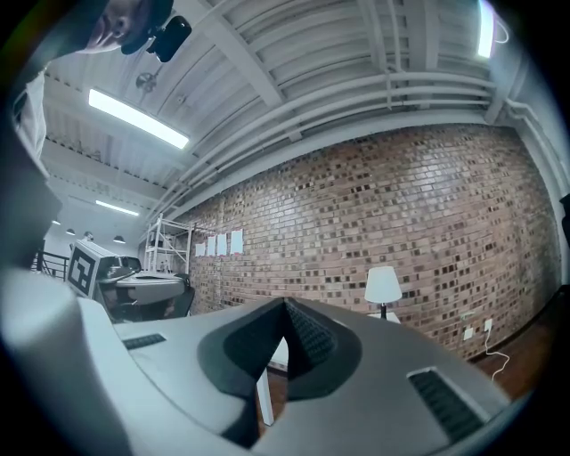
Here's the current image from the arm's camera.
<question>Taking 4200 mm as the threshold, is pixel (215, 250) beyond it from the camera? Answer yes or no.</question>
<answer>no</answer>
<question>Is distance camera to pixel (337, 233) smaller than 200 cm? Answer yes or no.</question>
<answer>yes</answer>
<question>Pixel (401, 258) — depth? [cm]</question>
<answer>76.1 cm</answer>
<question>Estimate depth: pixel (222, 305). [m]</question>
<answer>1.477 m</answer>
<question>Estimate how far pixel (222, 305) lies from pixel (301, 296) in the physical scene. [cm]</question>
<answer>110.3 cm</answer>
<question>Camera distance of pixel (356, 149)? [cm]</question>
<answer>109.0 cm</answer>
